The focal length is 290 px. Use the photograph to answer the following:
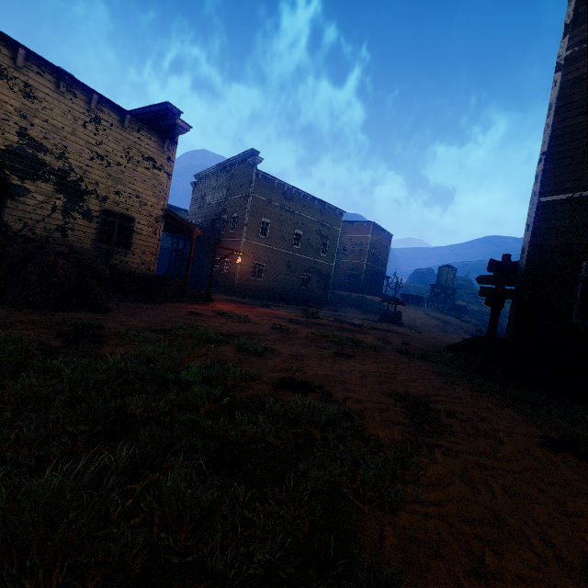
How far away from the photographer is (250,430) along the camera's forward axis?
286cm

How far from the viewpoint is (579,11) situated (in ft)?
25.8

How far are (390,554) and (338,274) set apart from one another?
45.9m

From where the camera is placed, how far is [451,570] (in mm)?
1720

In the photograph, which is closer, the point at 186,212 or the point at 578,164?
the point at 578,164

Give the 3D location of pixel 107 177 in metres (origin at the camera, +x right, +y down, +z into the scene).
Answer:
(-7.15, -4.47, 11.30)

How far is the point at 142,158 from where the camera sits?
12336mm

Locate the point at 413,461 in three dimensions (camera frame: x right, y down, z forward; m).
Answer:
(1.10, 1.54, 2.70)

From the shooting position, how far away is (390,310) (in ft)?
112

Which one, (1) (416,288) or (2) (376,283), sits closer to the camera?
(2) (376,283)

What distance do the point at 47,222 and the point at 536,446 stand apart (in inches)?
537

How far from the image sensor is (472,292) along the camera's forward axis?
55.8 metres

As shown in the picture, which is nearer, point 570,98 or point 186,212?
point 570,98

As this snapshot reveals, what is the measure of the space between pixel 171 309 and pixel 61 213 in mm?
4907

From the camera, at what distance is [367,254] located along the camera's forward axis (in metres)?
44.2

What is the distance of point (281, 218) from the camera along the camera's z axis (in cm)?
2778

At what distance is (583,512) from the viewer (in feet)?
8.18

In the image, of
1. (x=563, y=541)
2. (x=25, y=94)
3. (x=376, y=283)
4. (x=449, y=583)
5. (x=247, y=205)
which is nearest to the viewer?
(x=449, y=583)

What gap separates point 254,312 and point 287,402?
1136 centimetres

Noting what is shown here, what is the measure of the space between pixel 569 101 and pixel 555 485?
9.72 meters

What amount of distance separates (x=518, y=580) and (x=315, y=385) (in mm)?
3332

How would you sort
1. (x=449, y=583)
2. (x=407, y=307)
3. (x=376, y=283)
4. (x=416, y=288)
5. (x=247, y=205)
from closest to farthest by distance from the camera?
(x=449, y=583) < (x=247, y=205) < (x=407, y=307) < (x=376, y=283) < (x=416, y=288)

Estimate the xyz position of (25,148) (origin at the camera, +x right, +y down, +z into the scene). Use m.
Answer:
(-8.36, -4.53, 9.15)
